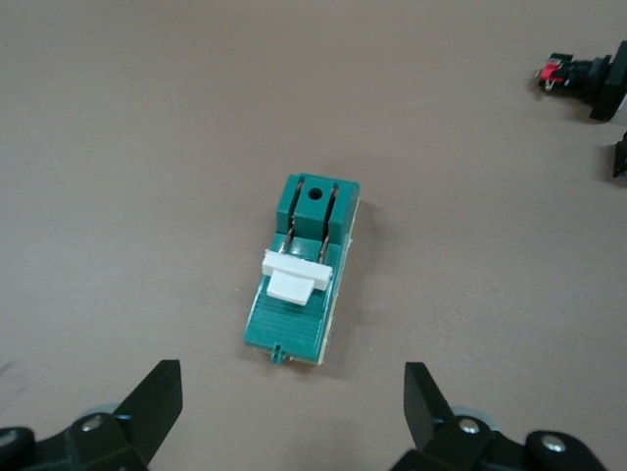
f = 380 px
Input: Which of the surface at (349, 360) and the surface at (467, 449) is the camera farther from?
Output: the surface at (349, 360)
Input: Ranking the surface at (413, 374) and the surface at (87, 111) by distance from the camera, which comes out farther?
Output: the surface at (87, 111)
Input: checking depth order, the surface at (225, 432) or the surface at (381, 188) nearer the camera?
Output: the surface at (225, 432)
Input: In this picture, how far from the camera is the surface at (573, 62)?
Output: approximately 29.6 cm
Input: Tell me how far it is between the surface at (87, 111) and the surface at (381, 188).
Output: approximately 27.3 cm
